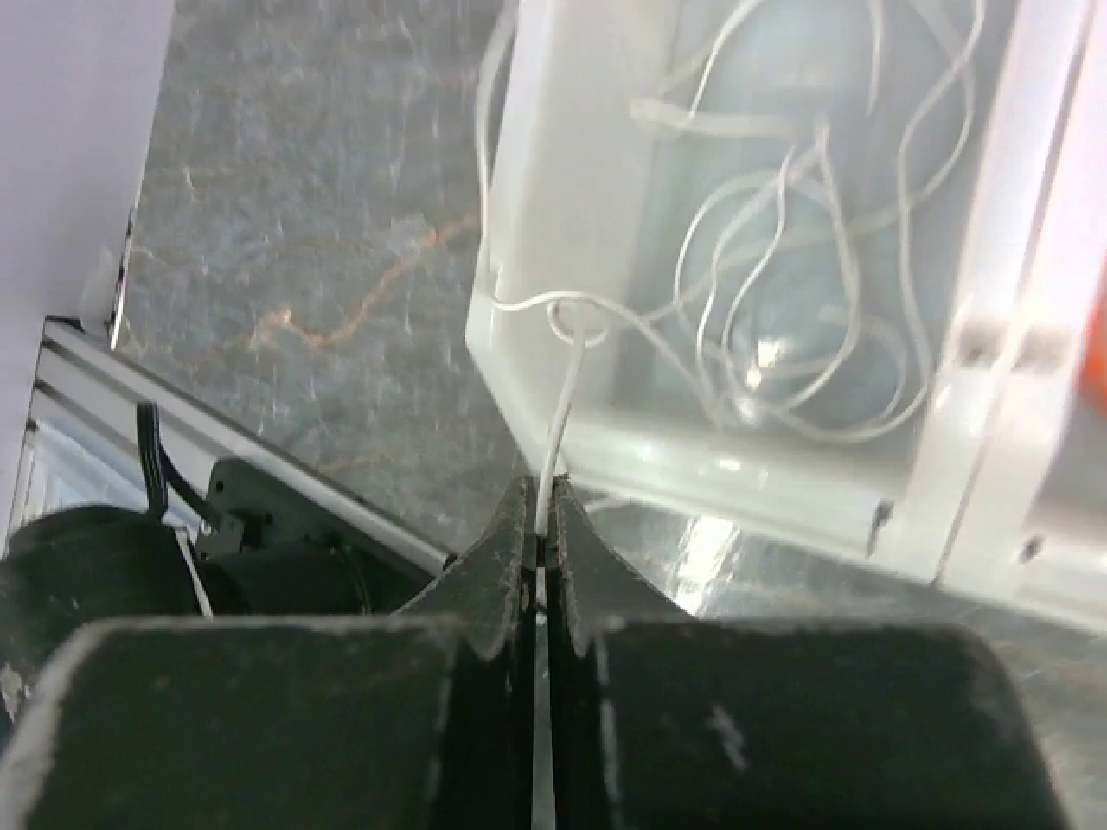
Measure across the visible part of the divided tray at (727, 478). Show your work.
Real span ≈ 13.1 cm
Edges: (467, 317), (1090, 317)
Apparent span = 1090 − 467 = 623 px
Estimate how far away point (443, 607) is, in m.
0.081
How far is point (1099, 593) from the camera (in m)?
0.142
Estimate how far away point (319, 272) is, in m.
0.320
